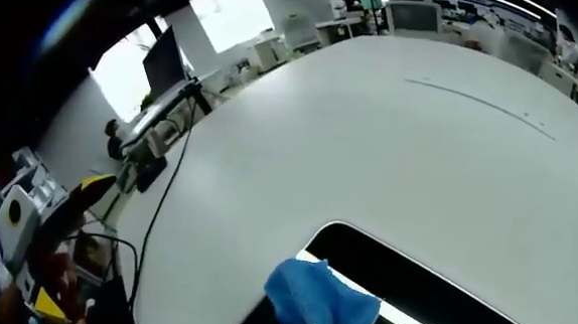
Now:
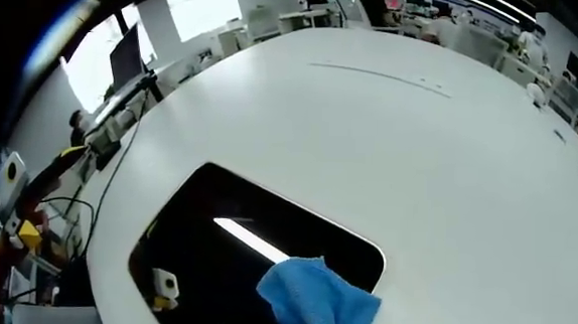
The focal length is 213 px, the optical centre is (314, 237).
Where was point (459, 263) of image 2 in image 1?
out of view
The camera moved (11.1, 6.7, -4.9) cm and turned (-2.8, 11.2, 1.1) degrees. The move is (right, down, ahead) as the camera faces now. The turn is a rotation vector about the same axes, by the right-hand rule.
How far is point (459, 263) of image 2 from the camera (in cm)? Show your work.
In image 1: out of view, so can't triangulate
Depth ≈ 13.9 cm
